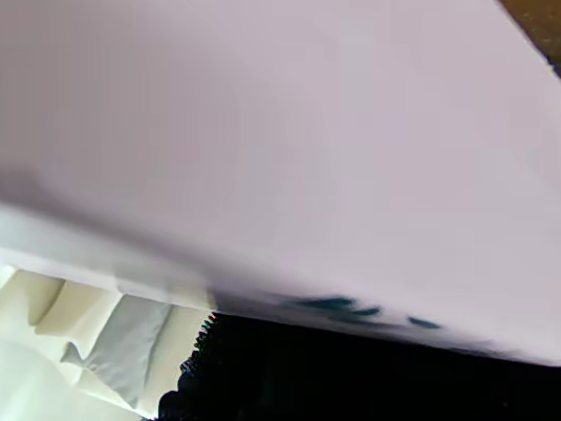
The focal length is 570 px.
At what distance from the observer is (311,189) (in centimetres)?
6.1

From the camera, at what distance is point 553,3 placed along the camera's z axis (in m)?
0.23

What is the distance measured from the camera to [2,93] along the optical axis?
0.04 m

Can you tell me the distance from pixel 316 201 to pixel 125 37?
0.084 ft

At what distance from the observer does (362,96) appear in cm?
6.5

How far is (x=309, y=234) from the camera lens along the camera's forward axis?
0.06m

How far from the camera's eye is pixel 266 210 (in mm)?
57

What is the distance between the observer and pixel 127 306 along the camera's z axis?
0.66 m

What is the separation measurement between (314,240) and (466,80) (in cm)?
3.4

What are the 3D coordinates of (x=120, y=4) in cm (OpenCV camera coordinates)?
(-1.4, -1.8, 4.8)

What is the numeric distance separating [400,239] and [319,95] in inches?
0.80

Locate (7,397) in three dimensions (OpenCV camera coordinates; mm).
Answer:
(-342, 233, 718)

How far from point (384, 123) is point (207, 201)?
0.083 feet

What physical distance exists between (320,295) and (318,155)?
0.02 metres

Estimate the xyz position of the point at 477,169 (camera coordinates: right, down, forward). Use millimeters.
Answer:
(27, -6, 78)

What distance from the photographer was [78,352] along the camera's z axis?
67.3 cm

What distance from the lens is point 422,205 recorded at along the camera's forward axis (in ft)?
0.23
